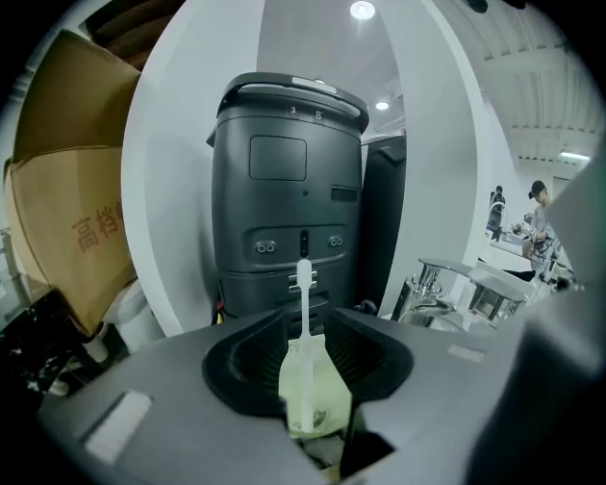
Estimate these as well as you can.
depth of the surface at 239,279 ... 41.5 cm
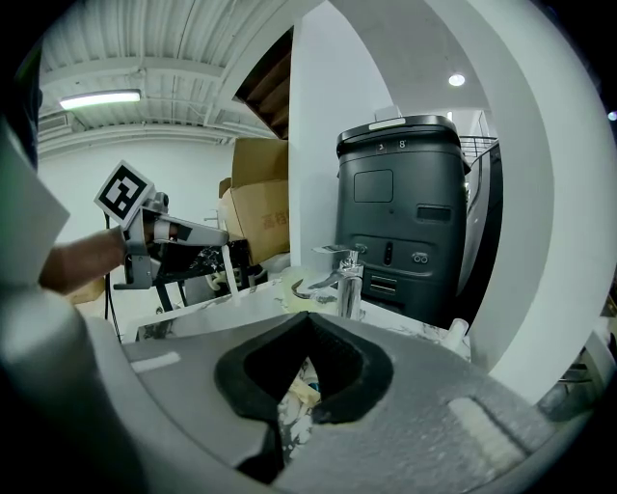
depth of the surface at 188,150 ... 221.2 cm
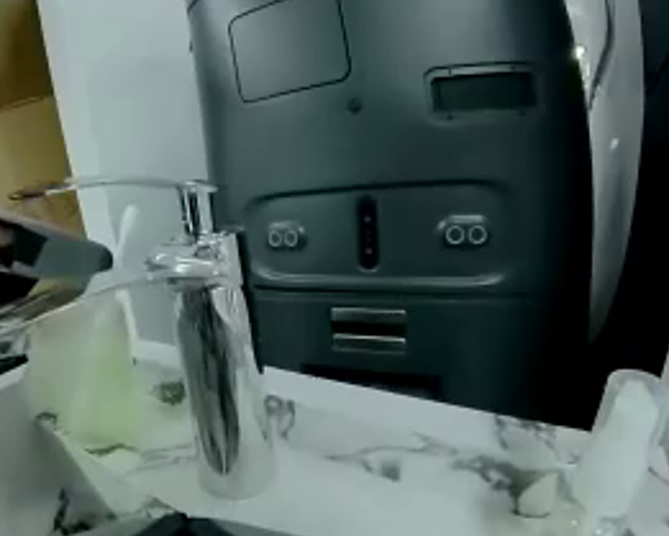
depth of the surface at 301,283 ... 55.2 cm
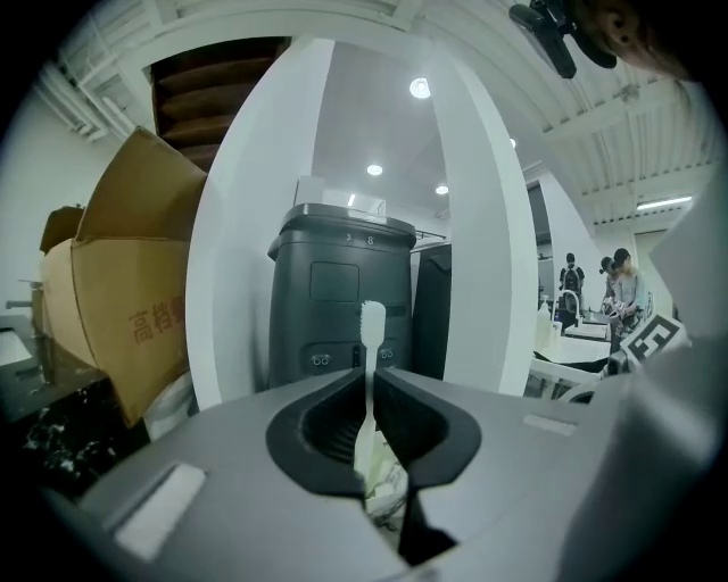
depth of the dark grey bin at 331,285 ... 52.1 cm
